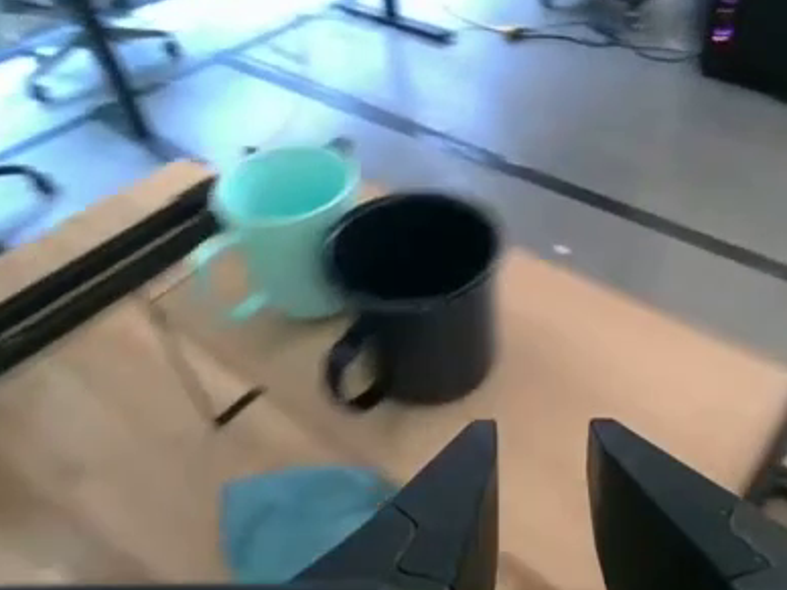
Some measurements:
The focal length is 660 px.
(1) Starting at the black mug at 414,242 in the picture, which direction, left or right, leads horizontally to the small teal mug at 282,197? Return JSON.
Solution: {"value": "left"}
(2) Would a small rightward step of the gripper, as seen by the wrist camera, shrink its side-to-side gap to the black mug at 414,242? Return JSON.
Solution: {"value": "no"}
